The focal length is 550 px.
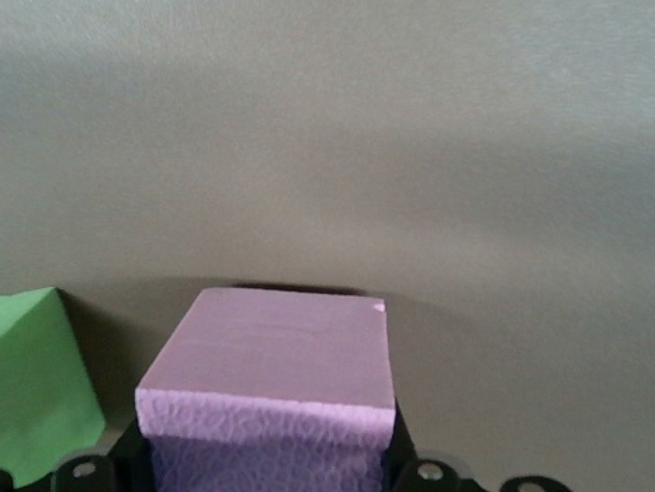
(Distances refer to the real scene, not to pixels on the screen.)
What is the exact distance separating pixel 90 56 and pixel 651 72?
0.576 feet

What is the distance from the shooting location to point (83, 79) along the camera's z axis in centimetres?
17.2

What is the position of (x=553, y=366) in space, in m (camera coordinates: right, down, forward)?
(0.081, 0.043, 0.199)

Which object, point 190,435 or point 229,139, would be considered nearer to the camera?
point 190,435

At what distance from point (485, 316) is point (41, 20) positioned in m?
0.177

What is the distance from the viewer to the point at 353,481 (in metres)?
0.129

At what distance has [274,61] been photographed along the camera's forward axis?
0.169 m

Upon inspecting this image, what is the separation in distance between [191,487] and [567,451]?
14.8cm

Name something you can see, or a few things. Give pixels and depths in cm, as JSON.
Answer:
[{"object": "pink block", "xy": [273, 373], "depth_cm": 13.3}]

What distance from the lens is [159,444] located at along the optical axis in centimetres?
12.7

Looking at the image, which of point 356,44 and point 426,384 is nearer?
point 356,44

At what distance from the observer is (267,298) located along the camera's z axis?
17.7 cm

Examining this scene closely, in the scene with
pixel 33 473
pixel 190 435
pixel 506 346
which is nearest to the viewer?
pixel 190 435

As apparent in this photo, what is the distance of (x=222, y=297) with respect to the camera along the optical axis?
177 mm

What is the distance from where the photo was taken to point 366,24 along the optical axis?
0.542ft

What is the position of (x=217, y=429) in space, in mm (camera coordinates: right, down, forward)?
(-25, 42, 125)

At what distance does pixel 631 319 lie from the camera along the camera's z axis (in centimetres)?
19.3
